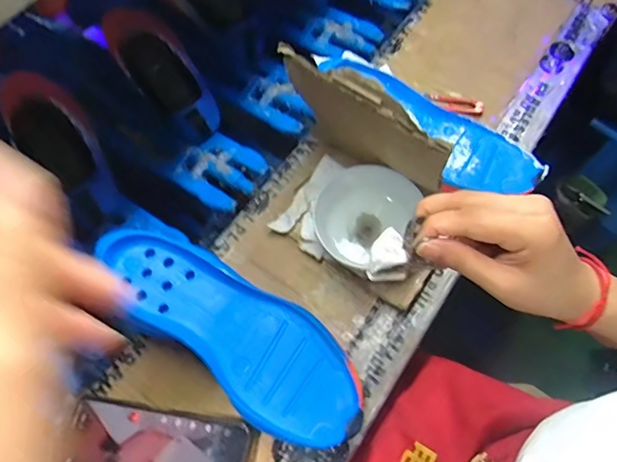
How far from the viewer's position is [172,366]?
1.537 feet

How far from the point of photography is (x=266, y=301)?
1.435 ft

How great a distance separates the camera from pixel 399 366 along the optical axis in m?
0.46

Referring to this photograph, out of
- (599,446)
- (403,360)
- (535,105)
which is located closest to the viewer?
(599,446)

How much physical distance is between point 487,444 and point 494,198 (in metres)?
0.27

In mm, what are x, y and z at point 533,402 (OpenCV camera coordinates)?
(230, 175, 470)

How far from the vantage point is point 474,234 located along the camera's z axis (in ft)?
0.96

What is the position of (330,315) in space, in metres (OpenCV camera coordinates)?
(0.023, 0.087, 0.481)

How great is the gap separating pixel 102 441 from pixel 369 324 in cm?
26.5

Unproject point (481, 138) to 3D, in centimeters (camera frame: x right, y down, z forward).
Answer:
(18.7, -10.0, 49.5)

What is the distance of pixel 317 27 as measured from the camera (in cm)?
69.3

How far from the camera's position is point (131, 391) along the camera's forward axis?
1.496 ft

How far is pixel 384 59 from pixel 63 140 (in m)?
0.40

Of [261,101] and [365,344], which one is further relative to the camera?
[261,101]

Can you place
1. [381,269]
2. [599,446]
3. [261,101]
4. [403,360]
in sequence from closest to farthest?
[599,446] → [381,269] → [403,360] → [261,101]

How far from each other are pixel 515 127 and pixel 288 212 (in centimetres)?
31.0

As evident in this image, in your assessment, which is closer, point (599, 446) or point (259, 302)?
point (599, 446)

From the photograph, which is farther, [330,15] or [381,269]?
[330,15]

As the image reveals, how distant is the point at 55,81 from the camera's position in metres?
0.64

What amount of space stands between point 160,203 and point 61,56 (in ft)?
0.78

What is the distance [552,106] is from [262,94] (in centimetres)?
38.6

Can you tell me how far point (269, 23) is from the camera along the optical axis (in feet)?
2.49

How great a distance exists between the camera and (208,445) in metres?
0.42
